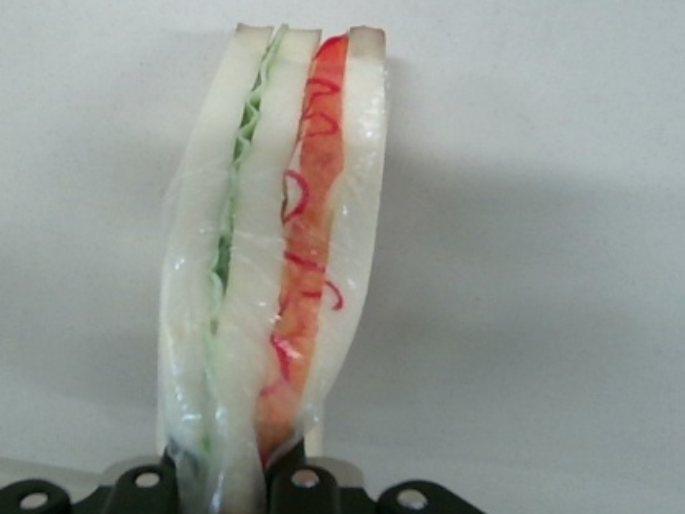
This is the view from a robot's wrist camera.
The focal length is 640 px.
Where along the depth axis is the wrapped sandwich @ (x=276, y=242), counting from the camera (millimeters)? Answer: The wrapped sandwich @ (x=276, y=242) lies at roughly 132 mm from the camera.
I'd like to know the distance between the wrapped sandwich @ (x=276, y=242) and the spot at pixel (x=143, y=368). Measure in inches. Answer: The distance separating the wrapped sandwich @ (x=276, y=242) and the spot at pixel (x=143, y=368) is roughly 5.8 in.
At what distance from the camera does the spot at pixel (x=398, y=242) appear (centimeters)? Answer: Relative to the camera, the spot at pixel (x=398, y=242) sits at a depth of 23.9 cm.
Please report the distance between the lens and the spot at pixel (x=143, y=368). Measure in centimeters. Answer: The z-distance from the camera to the spot at pixel (x=143, y=368) is 25.3 cm.
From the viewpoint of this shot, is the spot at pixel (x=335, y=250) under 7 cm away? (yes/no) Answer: no
